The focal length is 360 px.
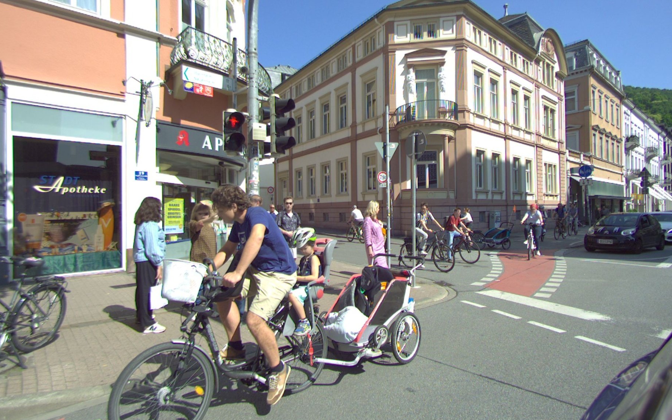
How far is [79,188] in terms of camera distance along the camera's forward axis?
7.97 metres

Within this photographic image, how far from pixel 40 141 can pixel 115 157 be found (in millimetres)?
1511

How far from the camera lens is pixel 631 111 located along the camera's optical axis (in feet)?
152

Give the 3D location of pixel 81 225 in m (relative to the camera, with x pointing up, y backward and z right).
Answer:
(-0.35, -8.51, -6.05)

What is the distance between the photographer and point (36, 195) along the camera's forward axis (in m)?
8.03

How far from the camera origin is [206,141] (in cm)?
1023

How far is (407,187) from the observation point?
19864 millimetres

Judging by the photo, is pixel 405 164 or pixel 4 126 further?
pixel 405 164

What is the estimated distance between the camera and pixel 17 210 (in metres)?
7.83

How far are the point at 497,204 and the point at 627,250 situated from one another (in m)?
8.16

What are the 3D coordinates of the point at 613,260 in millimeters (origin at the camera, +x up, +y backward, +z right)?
(-1420, -10897, 8148)

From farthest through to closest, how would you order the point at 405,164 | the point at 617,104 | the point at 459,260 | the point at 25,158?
the point at 617,104, the point at 405,164, the point at 459,260, the point at 25,158

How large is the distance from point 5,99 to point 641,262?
53.6ft

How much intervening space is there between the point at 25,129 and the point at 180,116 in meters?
3.26

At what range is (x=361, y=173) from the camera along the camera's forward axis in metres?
22.2

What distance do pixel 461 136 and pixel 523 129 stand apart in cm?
796

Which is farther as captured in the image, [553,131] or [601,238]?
[553,131]

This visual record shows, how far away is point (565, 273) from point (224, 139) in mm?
8346

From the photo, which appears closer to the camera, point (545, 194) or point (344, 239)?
point (344, 239)

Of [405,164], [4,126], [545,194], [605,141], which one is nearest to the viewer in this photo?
[4,126]

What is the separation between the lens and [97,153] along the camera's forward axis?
8.83 m

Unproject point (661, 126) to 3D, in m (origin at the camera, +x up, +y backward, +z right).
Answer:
(13.36, -61.38, 53.95)

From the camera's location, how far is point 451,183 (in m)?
19.6
